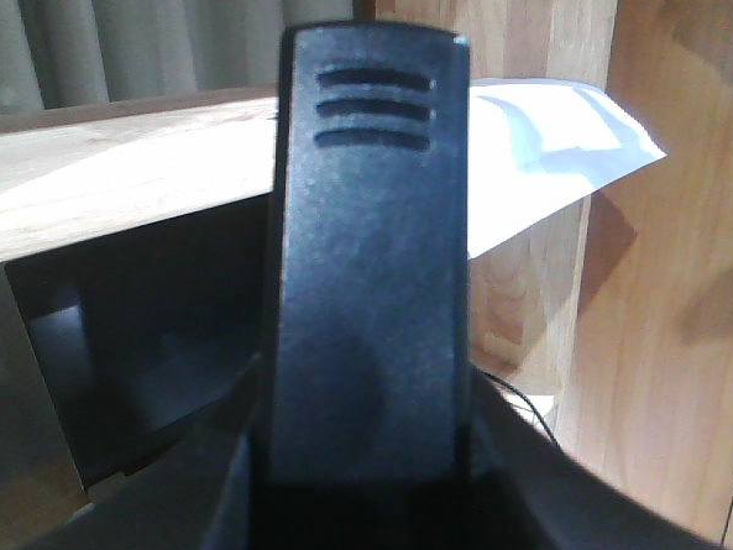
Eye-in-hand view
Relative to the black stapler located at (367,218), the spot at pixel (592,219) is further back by 60.9 centimeters.
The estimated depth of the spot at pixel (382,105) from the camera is 9.0 centimeters.
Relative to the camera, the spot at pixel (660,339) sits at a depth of 71.5 centimeters.
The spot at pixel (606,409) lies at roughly 76.1 centimeters from the camera.
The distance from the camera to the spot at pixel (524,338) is 76.6 centimeters.
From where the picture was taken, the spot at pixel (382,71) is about 9.0 centimeters away.
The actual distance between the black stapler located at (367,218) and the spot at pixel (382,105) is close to 1.7 centimeters.
